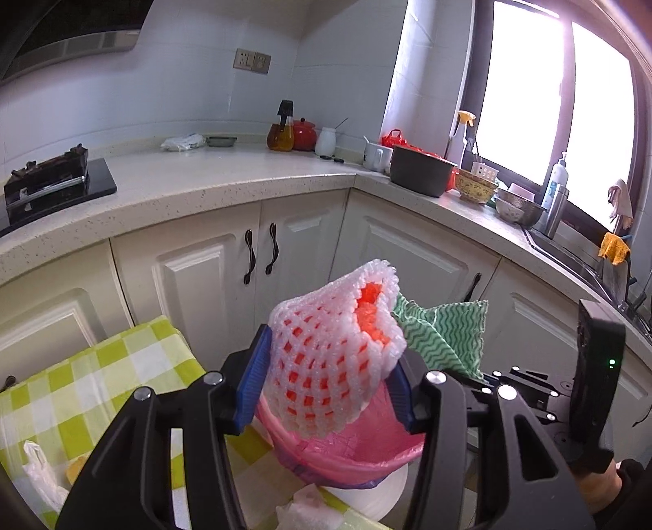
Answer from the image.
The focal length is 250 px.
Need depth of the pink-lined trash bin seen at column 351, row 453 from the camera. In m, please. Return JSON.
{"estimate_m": 0.263}

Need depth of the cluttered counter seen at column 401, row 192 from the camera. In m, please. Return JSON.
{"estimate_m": 0.570}

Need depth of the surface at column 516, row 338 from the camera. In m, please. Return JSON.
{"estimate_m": 0.490}

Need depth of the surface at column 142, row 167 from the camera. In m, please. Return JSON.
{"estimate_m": 0.409}

